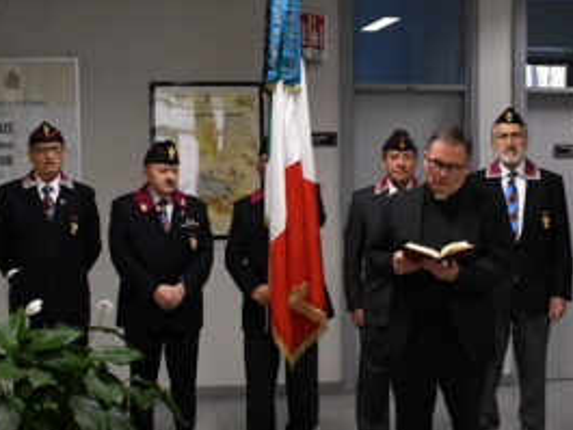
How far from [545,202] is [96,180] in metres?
2.97

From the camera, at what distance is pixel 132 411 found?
5.66 m

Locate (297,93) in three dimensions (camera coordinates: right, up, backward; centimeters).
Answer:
(5, 51, -505)

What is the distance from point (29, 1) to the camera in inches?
287

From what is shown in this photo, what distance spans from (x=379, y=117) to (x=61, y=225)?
2.77m

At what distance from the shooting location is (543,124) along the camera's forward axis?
7.81 m

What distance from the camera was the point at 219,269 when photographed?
24.1 feet

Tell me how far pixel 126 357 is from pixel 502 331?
6.24ft

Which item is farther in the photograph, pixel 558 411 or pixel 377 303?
pixel 558 411

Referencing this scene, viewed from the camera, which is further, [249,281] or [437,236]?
[249,281]

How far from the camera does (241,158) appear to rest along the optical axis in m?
7.40

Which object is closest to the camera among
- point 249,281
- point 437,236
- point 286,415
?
point 437,236

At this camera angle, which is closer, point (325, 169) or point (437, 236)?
point (437, 236)

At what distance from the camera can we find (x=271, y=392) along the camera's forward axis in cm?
558

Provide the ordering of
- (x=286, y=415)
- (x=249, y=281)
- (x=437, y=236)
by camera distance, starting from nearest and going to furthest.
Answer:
(x=437, y=236) < (x=249, y=281) < (x=286, y=415)

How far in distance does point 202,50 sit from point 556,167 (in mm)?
2486

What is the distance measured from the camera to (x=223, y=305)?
738 centimetres

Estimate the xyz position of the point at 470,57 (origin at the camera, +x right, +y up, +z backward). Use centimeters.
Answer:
(119, 102, -756)

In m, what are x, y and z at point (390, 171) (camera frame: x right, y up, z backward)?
(0.49, 0.20, -5.46)

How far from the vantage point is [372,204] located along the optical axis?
536 centimetres

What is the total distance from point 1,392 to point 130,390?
0.57m

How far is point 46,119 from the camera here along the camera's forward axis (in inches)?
285

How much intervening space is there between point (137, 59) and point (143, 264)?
2.21 meters
